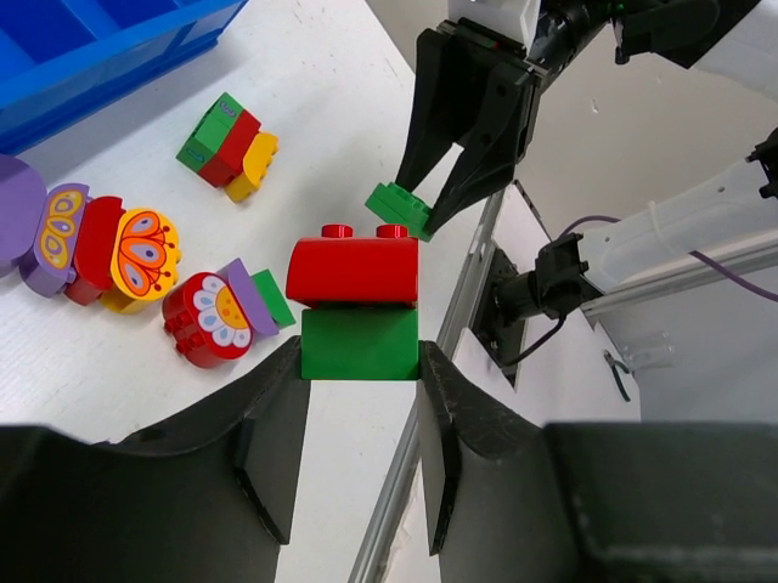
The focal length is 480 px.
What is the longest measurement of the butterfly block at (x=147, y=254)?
6.6 cm
